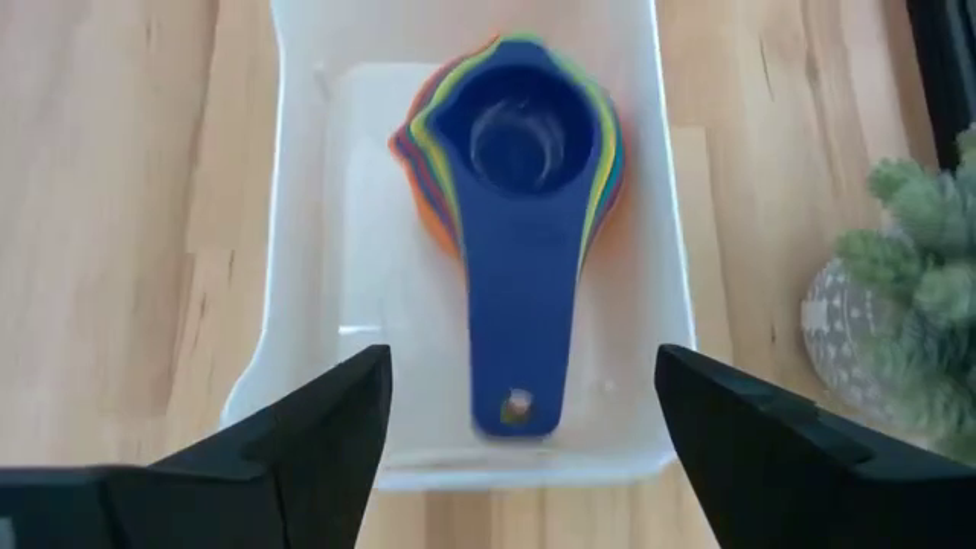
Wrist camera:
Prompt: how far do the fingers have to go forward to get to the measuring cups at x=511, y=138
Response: The measuring cups at x=511, y=138: 9.3 cm.

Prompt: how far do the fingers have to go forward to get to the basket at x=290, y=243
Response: The basket at x=290, y=243: 13.0 cm.

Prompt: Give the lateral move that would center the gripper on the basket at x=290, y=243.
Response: 10.3 cm to the left, roughly.

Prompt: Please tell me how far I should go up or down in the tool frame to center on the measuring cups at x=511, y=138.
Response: Move the gripper 4.1 cm up.

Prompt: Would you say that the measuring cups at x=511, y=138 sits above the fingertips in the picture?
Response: Yes.

